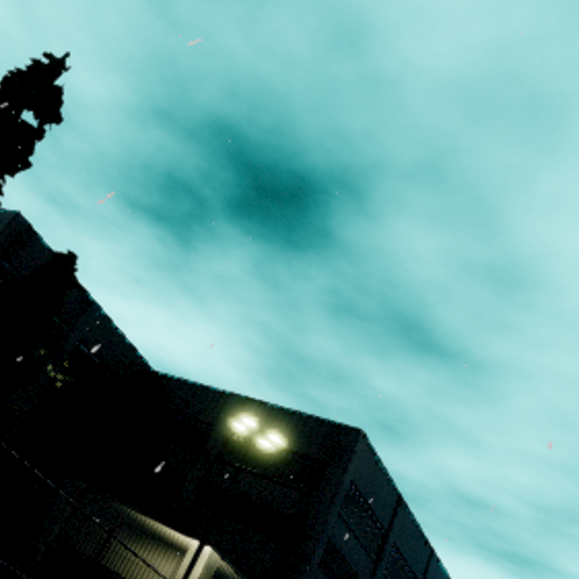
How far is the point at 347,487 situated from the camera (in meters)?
37.3

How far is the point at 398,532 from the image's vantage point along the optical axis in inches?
1746

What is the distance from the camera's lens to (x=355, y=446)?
37.7 meters

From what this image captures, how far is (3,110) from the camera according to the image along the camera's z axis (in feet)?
63.1

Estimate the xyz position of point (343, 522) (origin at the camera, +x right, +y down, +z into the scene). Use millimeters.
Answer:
(2506, 12148, 37779)

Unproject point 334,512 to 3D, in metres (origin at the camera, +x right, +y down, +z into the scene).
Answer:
(2.01, 11.22, 36.42)

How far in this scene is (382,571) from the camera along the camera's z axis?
4223 centimetres

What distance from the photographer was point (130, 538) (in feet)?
97.0

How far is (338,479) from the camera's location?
36.8 metres

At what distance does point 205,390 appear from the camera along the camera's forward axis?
44169 mm

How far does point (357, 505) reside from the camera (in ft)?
129

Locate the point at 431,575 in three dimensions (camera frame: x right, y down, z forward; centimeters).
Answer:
(927, 1929, 5000)
